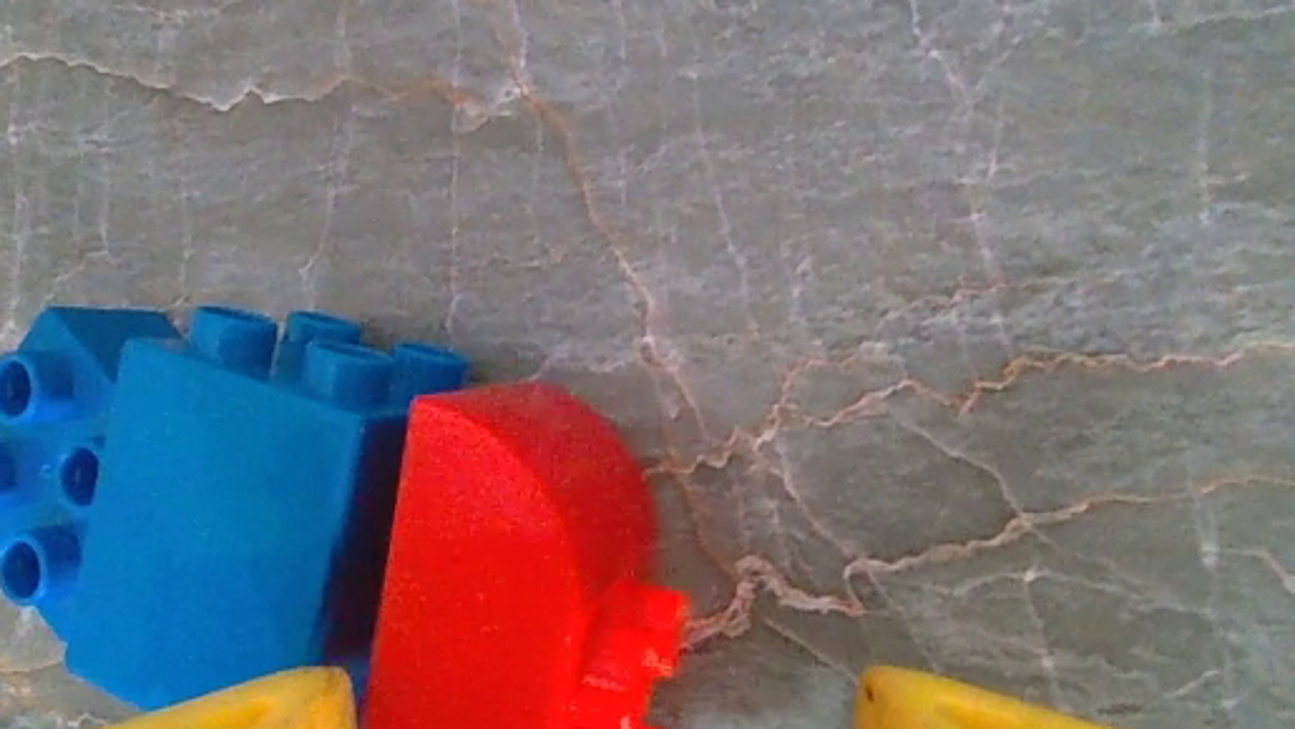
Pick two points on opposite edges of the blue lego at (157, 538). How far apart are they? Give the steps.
Physical span ~ 4.3 cm
Edge pixels: (104, 687), (241, 309)
Span in pixels = sqrt((241 - 104)**2 + (687 - 309)**2) = 402 px
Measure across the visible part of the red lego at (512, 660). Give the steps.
Physical span ~ 2.7 cm
Edge pixels: (375, 639), (656, 683)
Span in pixels = sqrt((656 - 375)**2 + (683 - 639)**2) = 284 px
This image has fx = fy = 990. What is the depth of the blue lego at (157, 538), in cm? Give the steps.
Distance = focal length * physical span / span in pixels = 990 * 4.3 / 402 = 10.6 cm
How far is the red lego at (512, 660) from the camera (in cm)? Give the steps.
Distance = focal length * physical span / span in pixels = 990 * 2.7 / 284 = 9.4 cm
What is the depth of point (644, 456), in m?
0.116
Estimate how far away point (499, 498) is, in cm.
8.7
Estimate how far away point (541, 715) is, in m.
0.088
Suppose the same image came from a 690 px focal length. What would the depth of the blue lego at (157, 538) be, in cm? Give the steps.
Distance = focal length * physical span / span in pixels = 690 * 4.3 / 402 = 7.4 cm
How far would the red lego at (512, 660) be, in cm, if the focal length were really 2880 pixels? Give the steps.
Distance = focal length * physical span / span in pixels = 2880 * 2.7 / 284 = 27.4 cm
